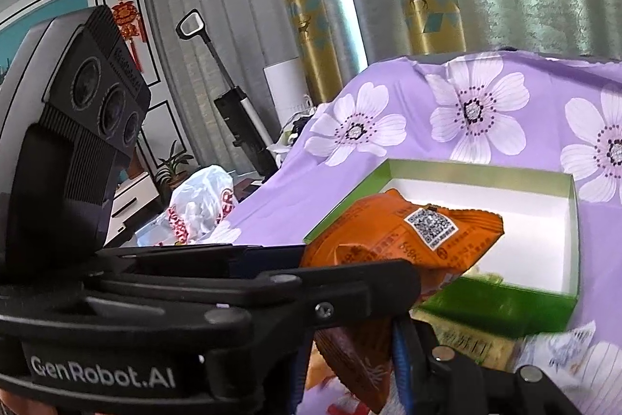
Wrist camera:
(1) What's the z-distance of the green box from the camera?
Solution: 0.293 m.
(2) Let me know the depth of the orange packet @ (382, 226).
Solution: 0.107 m.
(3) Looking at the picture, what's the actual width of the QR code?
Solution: 0.015 m.
